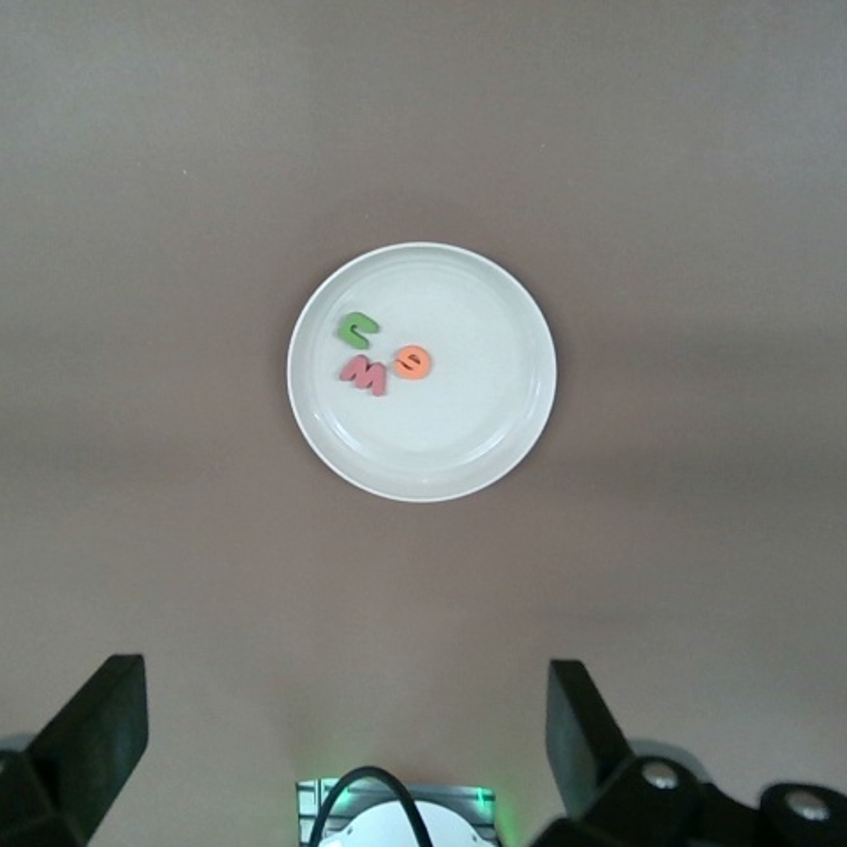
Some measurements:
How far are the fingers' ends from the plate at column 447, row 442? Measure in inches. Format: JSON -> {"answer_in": 15.1}
